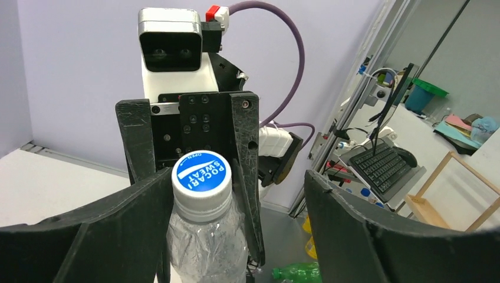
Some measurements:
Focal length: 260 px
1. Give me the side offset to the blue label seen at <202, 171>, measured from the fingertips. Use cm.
Just about 1.7 cm left.
